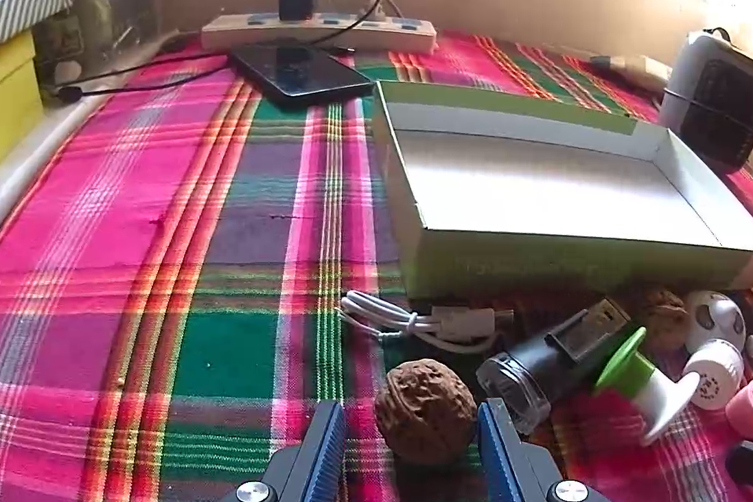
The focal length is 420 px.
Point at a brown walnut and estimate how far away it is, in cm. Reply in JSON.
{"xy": [425, 420], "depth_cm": 11.3}
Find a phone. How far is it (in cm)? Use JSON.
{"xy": [301, 73], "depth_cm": 29.1}
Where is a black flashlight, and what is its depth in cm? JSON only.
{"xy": [548, 362], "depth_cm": 13.3}
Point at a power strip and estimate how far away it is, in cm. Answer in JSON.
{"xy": [318, 29], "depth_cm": 36.1}
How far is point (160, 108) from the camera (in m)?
0.256
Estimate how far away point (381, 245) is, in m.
0.187
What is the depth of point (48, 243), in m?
0.159
